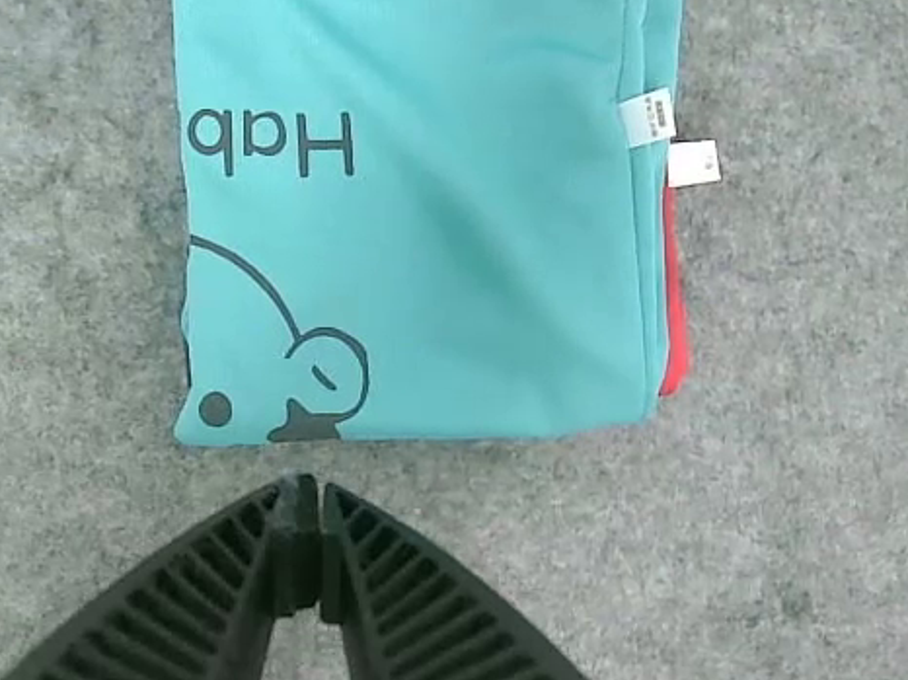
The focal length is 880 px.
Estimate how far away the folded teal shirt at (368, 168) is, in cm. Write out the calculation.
True size ≈ 14.2 cm
Edge pixels: (184, 168), (669, 168)
Size in the image = 669 - 184 = 485 px
Depth = focal length × true size / size in the image = 880 × 14.2 / 485 = 25.8 cm
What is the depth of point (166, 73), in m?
0.278
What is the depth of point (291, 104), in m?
0.256
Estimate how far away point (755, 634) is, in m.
0.322
